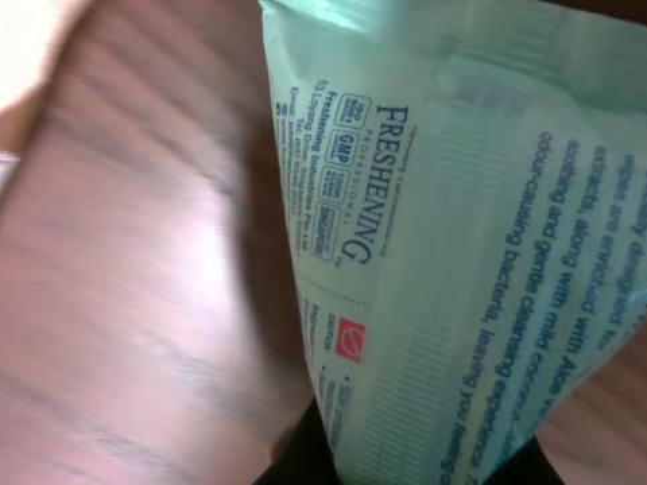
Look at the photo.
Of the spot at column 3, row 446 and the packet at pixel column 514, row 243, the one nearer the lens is the packet at pixel column 514, row 243.
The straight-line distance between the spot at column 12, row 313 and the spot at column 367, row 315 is 89 millimetres.
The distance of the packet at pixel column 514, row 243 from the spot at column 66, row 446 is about 127 millimetres.
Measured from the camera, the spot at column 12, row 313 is 107 millimetres away.
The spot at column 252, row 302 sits 103 millimetres from the camera.
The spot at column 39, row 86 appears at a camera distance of 84 millimetres.
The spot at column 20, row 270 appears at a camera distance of 102 millimetres.
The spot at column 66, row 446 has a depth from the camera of 123 millimetres.
